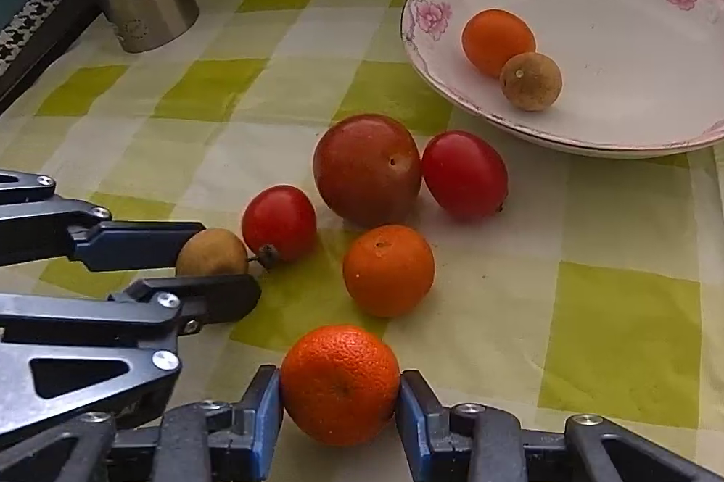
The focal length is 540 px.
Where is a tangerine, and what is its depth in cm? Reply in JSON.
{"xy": [341, 385], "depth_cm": 13.2}
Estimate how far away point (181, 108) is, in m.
0.297
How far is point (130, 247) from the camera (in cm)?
18.8
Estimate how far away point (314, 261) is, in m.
0.214
